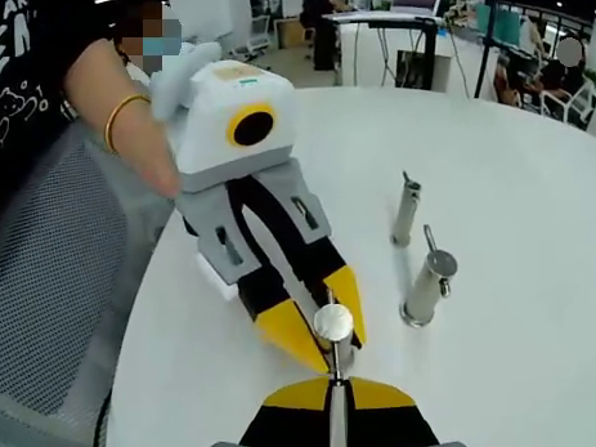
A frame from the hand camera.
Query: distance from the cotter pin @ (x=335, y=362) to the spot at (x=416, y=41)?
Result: Around 2120 mm, point to point.
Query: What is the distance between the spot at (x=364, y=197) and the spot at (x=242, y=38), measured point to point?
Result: Close to 3911 mm.
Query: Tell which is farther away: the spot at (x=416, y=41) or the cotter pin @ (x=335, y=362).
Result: The spot at (x=416, y=41) is deeper.
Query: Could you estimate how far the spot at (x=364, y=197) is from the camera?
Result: I'd say 276 mm.
